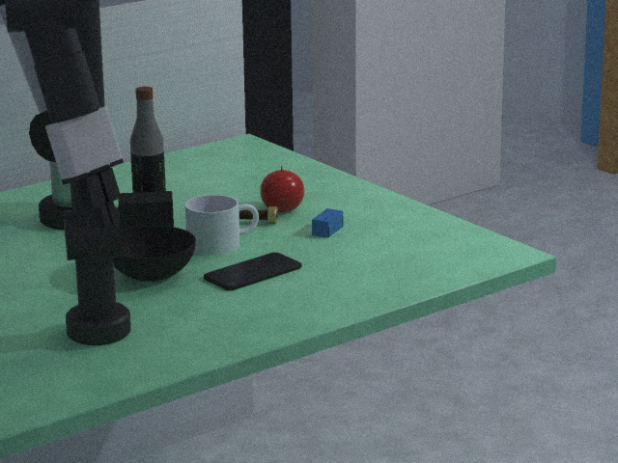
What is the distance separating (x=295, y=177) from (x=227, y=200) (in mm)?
172

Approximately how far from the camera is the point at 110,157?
1.925m

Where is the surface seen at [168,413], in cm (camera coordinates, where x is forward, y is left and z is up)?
(353.3, 30.3, -39.2)

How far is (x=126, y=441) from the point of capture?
3.483 meters

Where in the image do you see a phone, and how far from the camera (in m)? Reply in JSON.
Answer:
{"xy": [252, 271], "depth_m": 2.685}

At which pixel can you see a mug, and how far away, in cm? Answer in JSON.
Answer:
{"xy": [216, 223], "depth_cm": 275.8}

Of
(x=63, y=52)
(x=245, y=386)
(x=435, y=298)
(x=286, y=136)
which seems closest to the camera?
(x=63, y=52)

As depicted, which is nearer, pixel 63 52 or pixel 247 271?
pixel 63 52

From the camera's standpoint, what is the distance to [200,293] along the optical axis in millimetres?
2622

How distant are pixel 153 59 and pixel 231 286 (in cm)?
78.3

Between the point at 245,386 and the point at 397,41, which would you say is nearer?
the point at 245,386

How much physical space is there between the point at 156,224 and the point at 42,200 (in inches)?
9.04

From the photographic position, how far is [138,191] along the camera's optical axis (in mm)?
2944

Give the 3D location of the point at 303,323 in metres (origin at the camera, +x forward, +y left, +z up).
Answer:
(2.508, 0.008, -0.141)

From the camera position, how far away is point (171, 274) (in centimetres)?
265.8

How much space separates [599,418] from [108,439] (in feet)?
3.568

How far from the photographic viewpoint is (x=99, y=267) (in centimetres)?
241.9

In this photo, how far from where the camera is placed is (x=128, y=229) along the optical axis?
107.85 inches

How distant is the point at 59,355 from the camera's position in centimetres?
241.2
